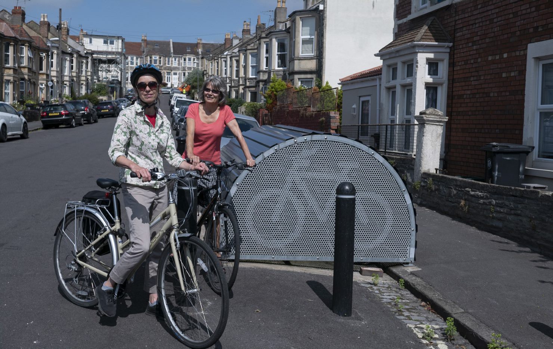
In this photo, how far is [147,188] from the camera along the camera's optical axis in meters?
4.37

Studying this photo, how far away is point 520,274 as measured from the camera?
6582 millimetres

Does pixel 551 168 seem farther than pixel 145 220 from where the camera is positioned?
Yes

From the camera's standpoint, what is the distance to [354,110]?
74.1 feet

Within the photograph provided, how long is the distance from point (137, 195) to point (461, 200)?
6.96 m

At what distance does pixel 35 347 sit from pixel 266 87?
4340 centimetres

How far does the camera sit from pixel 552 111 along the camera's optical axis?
9.64 meters

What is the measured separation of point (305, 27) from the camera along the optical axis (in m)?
35.2

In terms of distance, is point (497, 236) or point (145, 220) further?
point (497, 236)

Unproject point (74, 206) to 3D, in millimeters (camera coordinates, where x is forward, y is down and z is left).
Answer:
(4844, 284, 1765)

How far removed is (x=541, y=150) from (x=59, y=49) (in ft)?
147

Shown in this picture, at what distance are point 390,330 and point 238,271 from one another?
206 cm

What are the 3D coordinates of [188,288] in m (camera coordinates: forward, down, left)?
(4.11, 0.85, 0.65)

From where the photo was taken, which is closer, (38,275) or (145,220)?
(145,220)

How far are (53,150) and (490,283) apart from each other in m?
17.1

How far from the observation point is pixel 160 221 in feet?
14.5

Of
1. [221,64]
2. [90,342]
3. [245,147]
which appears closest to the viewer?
[90,342]

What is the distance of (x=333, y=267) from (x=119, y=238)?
2.93m

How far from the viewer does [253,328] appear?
4.63 m

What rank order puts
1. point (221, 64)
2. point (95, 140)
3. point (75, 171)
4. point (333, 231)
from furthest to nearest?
point (221, 64), point (95, 140), point (75, 171), point (333, 231)

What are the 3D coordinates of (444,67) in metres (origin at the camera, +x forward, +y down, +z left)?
(13.50, -2.60, -4.08)

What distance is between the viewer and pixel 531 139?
32.7 feet

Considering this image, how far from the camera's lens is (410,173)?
12.0 meters
